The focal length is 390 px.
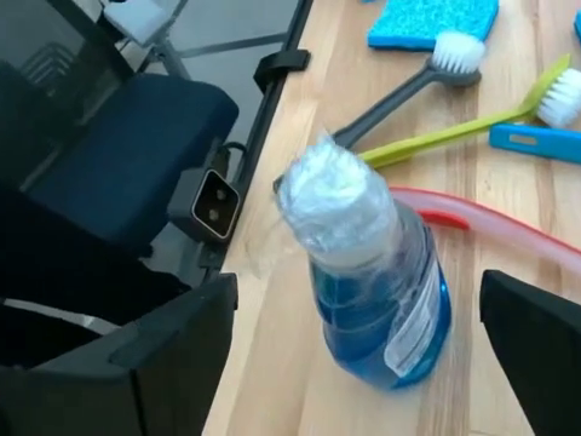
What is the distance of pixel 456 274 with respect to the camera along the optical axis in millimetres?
241

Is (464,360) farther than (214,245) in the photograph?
No

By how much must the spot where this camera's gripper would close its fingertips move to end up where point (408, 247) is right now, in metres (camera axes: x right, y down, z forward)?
(0.021, -0.010, 0.019)

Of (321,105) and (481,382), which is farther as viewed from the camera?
(321,105)

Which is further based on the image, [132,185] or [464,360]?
[132,185]

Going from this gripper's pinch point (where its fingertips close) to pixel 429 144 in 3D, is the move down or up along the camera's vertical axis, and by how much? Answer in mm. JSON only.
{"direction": "up", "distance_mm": 74}

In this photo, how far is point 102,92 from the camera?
117.7cm

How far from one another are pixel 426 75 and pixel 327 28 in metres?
0.171

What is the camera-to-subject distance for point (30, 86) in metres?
1.061

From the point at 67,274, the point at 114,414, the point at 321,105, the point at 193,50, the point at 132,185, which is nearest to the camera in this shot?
the point at 114,414

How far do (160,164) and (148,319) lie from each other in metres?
0.867

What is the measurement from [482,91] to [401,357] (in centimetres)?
23.5

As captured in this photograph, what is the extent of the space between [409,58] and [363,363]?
298 mm

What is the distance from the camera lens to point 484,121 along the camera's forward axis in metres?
0.268

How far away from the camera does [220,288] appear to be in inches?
3.67

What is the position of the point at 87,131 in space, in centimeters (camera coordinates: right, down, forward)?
(-54.8, -23.4, 110.5)

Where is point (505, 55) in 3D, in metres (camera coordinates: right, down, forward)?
(0.179, -0.136, 0.315)

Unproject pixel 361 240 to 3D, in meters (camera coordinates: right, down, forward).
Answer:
(0.020, 0.006, 0.107)

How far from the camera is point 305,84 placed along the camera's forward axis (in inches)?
15.46

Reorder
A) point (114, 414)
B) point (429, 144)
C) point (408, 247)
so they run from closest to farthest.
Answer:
point (114, 414) < point (408, 247) < point (429, 144)

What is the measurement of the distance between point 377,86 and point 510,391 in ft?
0.868

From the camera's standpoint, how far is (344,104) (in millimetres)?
357

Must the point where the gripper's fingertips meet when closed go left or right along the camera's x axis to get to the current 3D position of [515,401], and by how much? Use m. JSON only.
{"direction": "right", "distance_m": 0.100}

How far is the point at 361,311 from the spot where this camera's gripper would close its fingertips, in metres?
0.025

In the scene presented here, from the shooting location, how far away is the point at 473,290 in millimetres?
232

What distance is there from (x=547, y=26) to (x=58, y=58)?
3.813ft

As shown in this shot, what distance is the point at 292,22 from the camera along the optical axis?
46.0 centimetres
